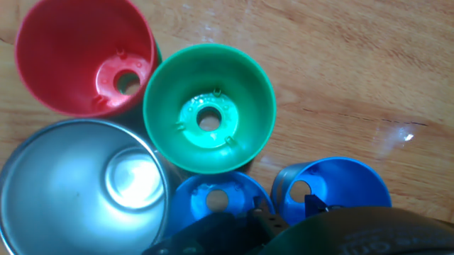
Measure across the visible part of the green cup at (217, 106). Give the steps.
Physical size ≈ 7.6 cm
Opposite edges: (144, 121), (274, 96)
Size in pixels = √((274 − 144)² + (121 − 96)²) = 132 px
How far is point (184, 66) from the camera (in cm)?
20.8
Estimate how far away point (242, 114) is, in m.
0.270
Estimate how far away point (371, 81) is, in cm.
32.4
